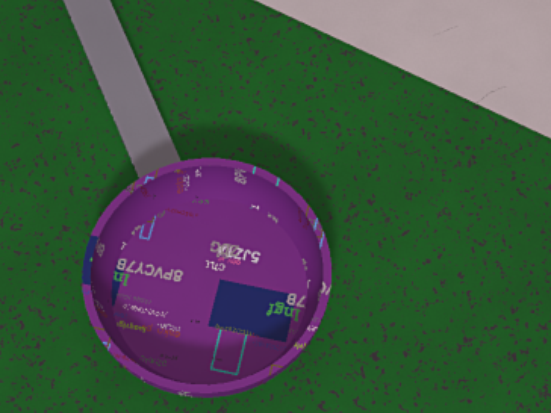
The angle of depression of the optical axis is 67 degrees.
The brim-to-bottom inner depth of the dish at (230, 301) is 0.8 in.
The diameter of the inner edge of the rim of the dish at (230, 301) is 3.8 in.
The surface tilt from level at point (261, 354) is 0 degrees.
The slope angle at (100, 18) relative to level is 0 degrees.
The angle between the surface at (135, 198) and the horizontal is 79 degrees.
